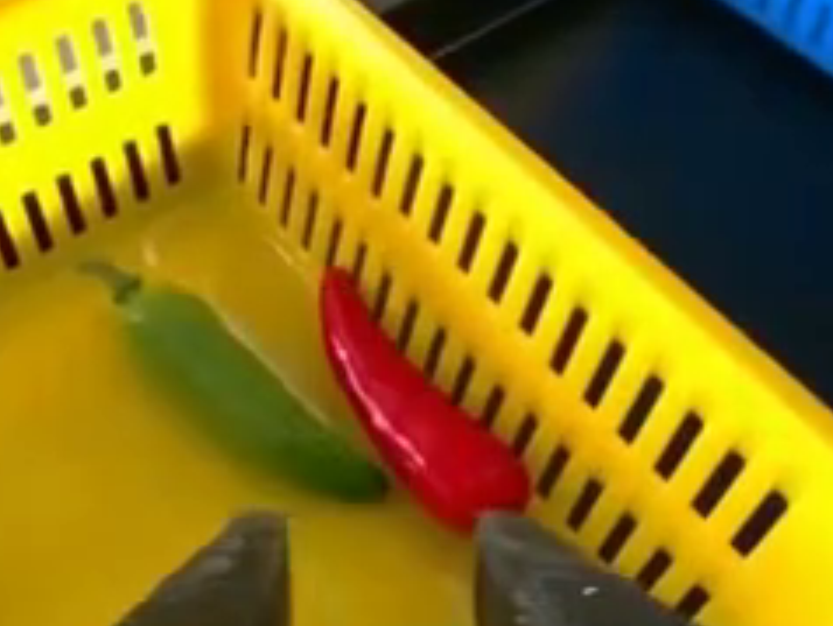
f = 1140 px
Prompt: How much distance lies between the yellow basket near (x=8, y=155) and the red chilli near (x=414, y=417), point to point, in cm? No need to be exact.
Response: 8 centimetres

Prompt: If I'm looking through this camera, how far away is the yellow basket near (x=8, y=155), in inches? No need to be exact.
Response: 8 inches

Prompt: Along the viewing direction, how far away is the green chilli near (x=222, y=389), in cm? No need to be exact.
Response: 19 centimetres

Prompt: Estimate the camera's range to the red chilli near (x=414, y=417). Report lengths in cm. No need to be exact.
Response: 18 centimetres

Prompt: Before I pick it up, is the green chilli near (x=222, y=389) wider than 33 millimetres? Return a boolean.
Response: false

